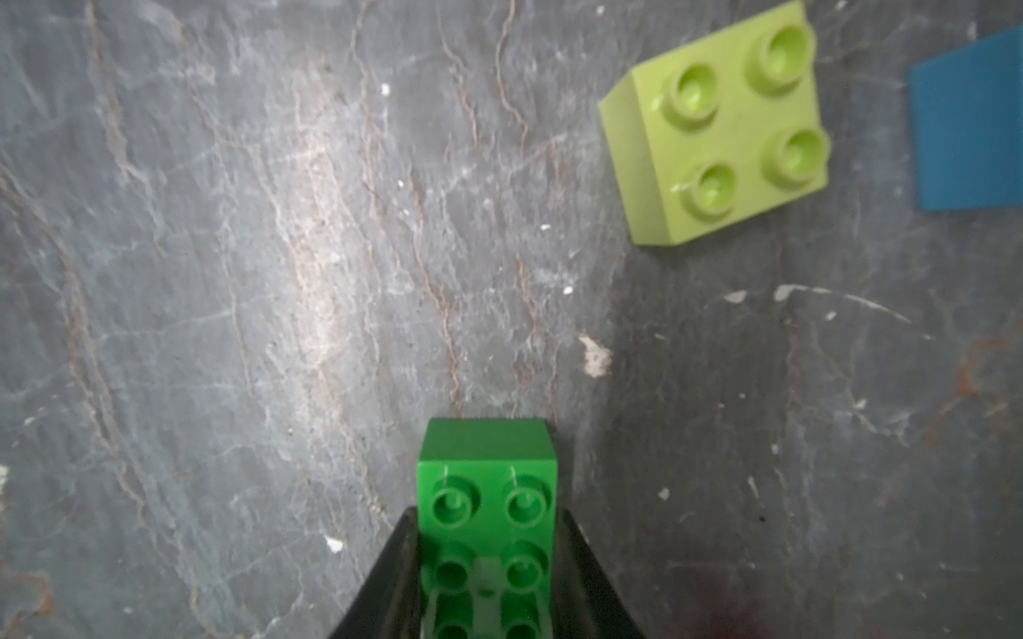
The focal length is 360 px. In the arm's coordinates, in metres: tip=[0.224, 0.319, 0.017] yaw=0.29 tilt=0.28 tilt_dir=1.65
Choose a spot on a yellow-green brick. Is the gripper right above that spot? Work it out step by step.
Yellow-green brick: pixel (719, 145)
Spot straight below the gripper: (494, 525)
Error right in the image ≈ 0.041 m
Error up in the image ≈ 0.086 m
Image right, in the arm's axes = (cos(yaw), sin(yaw)) = (cos(0.29), sin(0.29)) = (0.958, 0.286)
Image up, in the arm's axes = (-sin(yaw), cos(yaw)) = (-0.286, 0.958)
Move = error right × image right + error up × image up = 0.041 × (0.958, 0.286) + 0.086 × (-0.286, 0.958) = (0.015, 0.094) m
New position = tip + move = (0.224, 0.319) + (0.015, 0.094) = (0.239, 0.413) m
Distance to move = √(0.015² + 0.094²) = 0.095 m
Lined up (within 0.02 m)? 0.095 ≥ 0.02, so no
